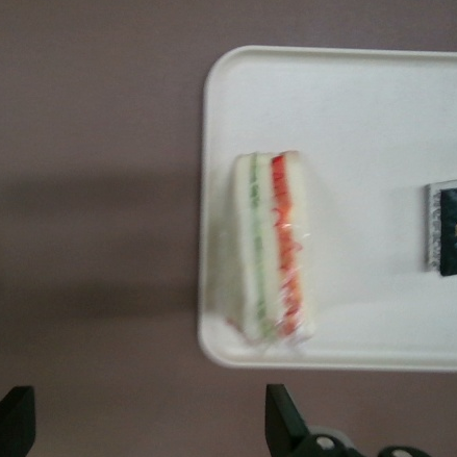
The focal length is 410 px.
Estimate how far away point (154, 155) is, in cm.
32.8
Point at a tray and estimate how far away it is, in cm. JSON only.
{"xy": [383, 124], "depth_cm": 31.8}
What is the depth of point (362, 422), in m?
0.391
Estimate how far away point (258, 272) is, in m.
0.217
